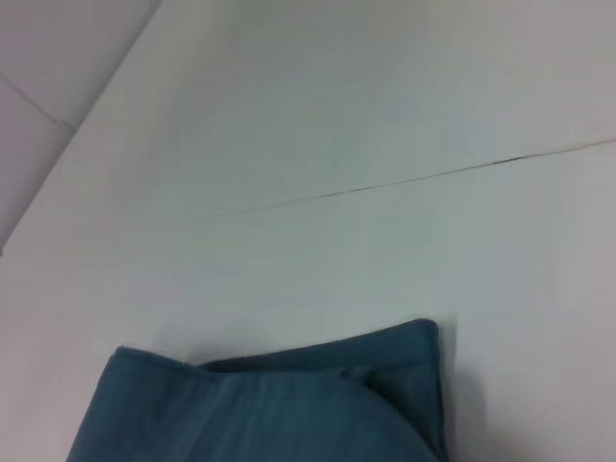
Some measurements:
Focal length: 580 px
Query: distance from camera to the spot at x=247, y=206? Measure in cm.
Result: Roughly 50.3 cm.
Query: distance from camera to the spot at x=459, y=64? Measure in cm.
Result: Roughly 44.8 cm.
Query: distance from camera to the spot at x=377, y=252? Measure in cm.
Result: Roughly 37.9 cm.
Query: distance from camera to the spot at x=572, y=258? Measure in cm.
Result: Roughly 29.8 cm.
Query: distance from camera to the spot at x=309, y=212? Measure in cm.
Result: Roughly 44.7 cm.
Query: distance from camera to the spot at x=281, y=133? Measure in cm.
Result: Roughly 54.3 cm.
